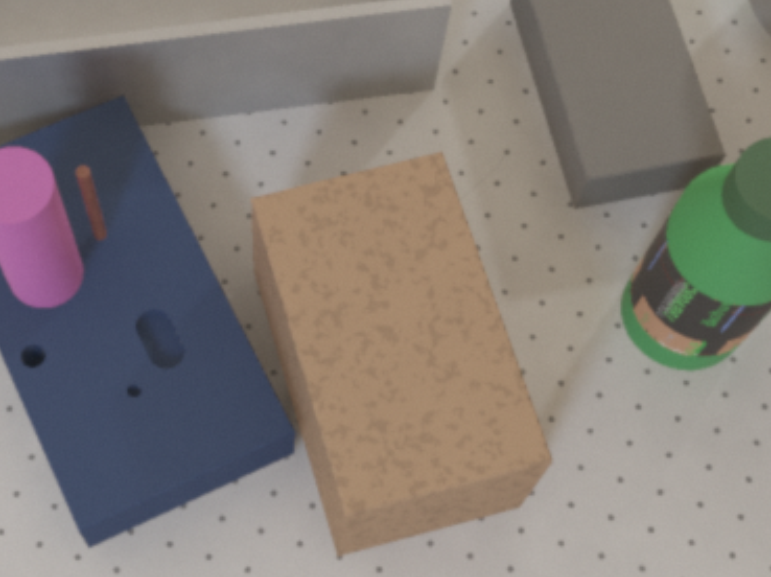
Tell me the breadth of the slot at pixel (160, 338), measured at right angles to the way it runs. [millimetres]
13 millimetres.

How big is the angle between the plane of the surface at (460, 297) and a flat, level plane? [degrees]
0 degrees.

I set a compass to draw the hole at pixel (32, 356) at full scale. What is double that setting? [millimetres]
9 millimetres.

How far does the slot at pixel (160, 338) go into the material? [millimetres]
5 millimetres.

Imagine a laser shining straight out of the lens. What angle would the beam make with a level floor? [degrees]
65 degrees.

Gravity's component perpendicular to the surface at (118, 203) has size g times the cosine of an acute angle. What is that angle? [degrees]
0 degrees.

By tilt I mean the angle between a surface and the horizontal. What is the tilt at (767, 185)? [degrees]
0 degrees.

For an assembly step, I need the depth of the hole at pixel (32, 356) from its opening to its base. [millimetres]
13 millimetres.

